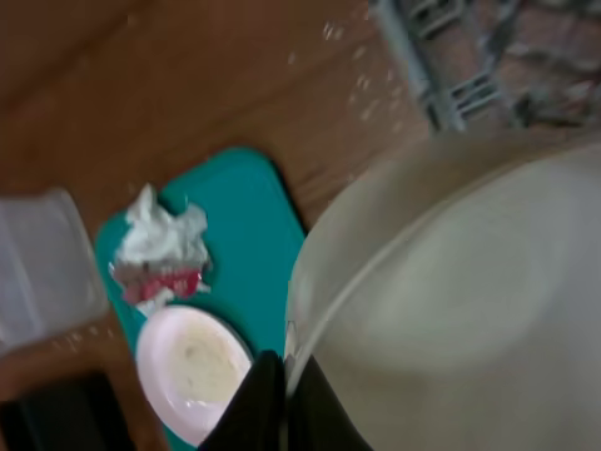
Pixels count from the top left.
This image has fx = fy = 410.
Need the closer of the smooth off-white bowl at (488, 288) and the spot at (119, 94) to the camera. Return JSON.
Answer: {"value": "smooth off-white bowl at (488, 288)"}
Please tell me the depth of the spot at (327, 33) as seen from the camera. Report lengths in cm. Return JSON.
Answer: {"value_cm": 37.9}
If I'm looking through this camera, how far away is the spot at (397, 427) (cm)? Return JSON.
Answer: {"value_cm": 13.8}
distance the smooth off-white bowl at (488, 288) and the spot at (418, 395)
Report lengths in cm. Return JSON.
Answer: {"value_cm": 4.4}
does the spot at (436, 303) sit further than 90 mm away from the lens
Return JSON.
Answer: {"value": true}
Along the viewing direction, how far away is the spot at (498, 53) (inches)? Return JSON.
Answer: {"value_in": 12.8}
